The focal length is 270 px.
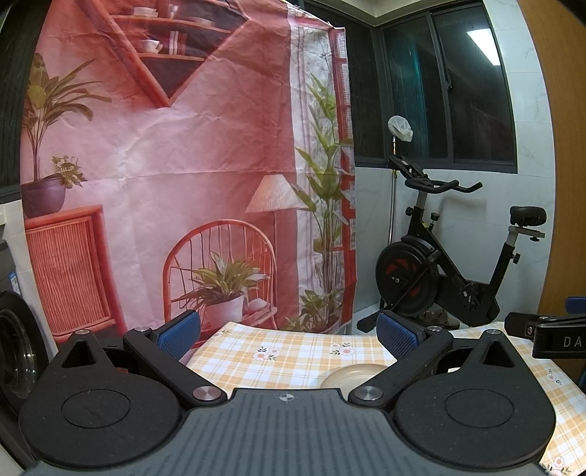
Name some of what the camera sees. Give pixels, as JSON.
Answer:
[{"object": "washing machine door", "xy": [15, 352]}]

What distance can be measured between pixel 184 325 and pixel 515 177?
1669 mm

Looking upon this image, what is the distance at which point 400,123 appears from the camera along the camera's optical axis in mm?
1690

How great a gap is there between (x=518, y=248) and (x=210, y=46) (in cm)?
170.0

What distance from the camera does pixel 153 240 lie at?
0.65m

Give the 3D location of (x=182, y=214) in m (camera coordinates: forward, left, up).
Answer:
(0.694, 0.278, 0.090)

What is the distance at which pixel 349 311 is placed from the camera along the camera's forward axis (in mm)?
1338

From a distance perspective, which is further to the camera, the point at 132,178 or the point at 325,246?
the point at 325,246

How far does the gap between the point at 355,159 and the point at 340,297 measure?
1012 millimetres

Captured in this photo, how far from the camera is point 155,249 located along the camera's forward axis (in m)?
0.65

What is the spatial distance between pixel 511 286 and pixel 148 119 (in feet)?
6.02

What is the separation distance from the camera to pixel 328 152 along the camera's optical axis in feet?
3.50

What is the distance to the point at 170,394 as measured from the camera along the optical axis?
5.7 centimetres

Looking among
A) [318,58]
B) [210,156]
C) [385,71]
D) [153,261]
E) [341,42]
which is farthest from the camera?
[385,71]

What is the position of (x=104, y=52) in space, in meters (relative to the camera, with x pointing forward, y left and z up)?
(0.438, 0.462, 0.495)

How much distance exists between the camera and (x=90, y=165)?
49.7 centimetres

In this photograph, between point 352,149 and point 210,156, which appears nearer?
point 210,156

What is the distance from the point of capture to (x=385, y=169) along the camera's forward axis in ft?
5.82
